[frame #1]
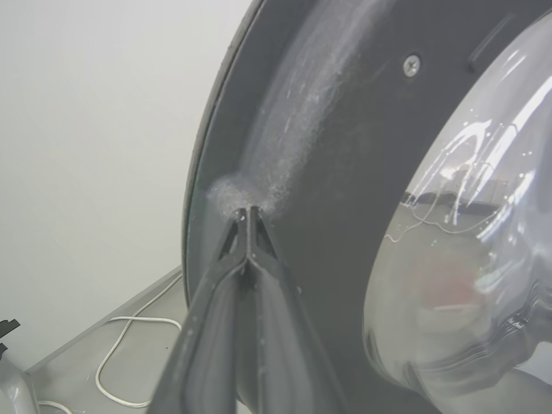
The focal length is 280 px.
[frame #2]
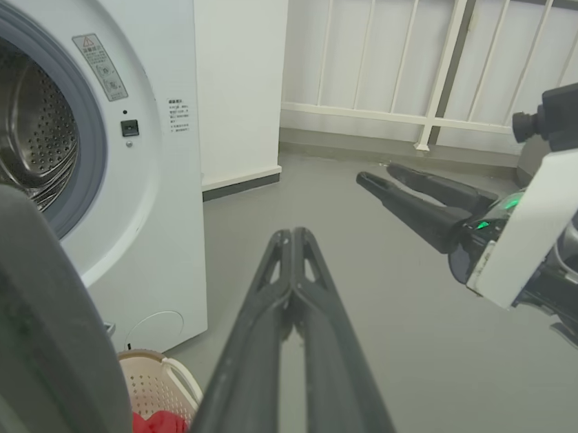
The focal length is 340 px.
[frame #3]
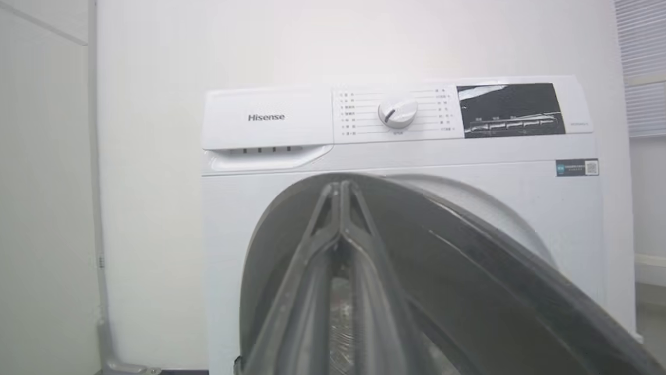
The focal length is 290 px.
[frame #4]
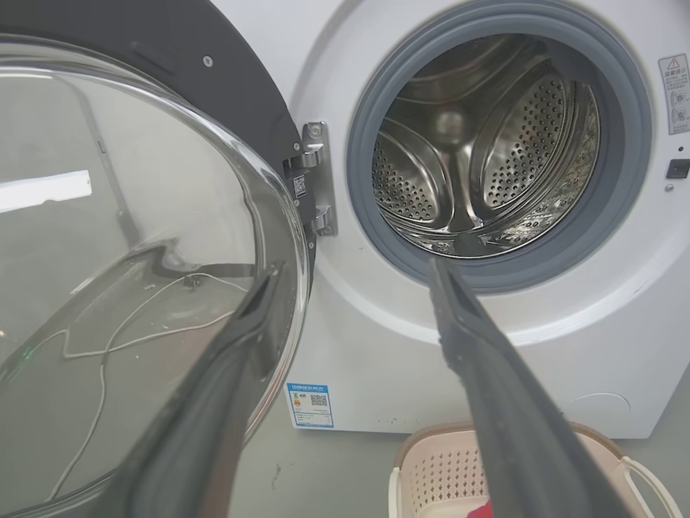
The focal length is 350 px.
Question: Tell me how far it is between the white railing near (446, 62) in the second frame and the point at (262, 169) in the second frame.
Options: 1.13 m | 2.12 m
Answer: 1.13 m

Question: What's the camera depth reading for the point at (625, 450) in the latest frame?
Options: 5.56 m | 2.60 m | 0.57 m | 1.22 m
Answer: 0.57 m

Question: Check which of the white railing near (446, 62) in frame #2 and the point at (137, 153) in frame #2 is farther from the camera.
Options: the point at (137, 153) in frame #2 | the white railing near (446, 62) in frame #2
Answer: the white railing near (446, 62) in frame #2

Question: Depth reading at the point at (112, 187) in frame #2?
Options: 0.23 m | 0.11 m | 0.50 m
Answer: 0.50 m

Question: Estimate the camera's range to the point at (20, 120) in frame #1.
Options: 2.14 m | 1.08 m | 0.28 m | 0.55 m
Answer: 0.55 m

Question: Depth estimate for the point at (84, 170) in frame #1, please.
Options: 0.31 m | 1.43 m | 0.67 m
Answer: 0.67 m

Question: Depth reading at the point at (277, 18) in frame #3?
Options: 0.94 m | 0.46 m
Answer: 0.94 m

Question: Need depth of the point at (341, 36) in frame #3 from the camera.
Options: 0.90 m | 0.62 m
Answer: 0.90 m

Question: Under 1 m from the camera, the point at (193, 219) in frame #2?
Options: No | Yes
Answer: Yes

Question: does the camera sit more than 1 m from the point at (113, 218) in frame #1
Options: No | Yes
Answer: No

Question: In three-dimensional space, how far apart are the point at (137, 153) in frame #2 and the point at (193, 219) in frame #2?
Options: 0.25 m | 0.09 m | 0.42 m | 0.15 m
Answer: 0.15 m

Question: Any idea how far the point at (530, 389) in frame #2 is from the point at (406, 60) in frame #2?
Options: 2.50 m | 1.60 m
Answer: 1.60 m

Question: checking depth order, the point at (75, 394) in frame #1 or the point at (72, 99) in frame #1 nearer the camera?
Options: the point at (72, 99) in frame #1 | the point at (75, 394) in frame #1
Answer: the point at (72, 99) in frame #1

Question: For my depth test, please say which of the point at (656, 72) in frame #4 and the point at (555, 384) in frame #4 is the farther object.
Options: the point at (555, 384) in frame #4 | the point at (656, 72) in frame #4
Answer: the point at (555, 384) in frame #4

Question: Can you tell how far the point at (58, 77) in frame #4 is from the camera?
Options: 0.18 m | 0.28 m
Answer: 0.18 m

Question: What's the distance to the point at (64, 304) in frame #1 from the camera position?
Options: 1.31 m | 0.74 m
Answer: 0.74 m

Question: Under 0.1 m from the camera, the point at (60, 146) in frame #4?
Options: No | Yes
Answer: No

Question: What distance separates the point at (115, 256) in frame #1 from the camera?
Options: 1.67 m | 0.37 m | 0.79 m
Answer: 0.79 m

